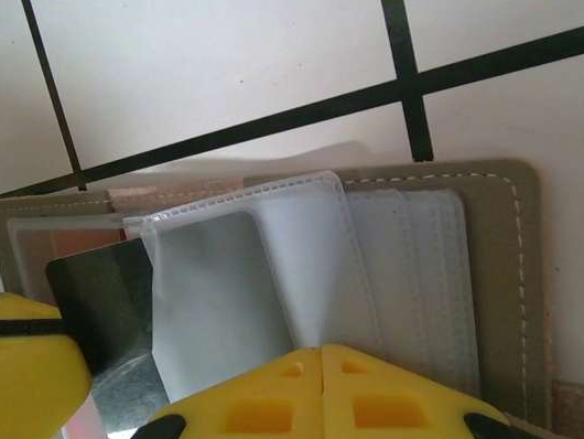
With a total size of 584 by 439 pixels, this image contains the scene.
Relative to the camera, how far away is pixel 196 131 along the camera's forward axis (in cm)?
10.2

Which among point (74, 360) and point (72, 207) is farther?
point (72, 207)

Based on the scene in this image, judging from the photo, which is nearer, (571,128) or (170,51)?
(571,128)

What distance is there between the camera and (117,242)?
0.114 m

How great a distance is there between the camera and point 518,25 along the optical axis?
6.5 centimetres

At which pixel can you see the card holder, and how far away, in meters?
(501, 259), 0.073 meters

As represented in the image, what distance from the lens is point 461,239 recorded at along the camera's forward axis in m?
0.076

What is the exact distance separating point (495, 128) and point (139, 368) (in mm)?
100

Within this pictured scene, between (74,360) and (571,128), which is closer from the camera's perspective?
(571,128)

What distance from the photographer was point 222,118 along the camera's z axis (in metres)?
0.098

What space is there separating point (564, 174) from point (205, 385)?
9.1cm

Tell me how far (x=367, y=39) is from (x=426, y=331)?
0.056 metres

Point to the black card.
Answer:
(99, 303)

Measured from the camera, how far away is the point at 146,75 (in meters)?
0.106

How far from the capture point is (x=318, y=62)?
83 millimetres

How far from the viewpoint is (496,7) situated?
66 mm

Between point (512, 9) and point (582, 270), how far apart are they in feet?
0.142

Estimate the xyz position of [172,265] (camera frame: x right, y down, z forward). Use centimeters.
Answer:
(-2.8, 1.1, 10.3)

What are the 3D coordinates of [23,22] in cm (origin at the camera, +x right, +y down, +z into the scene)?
(-7.6, -5.6, 12.4)
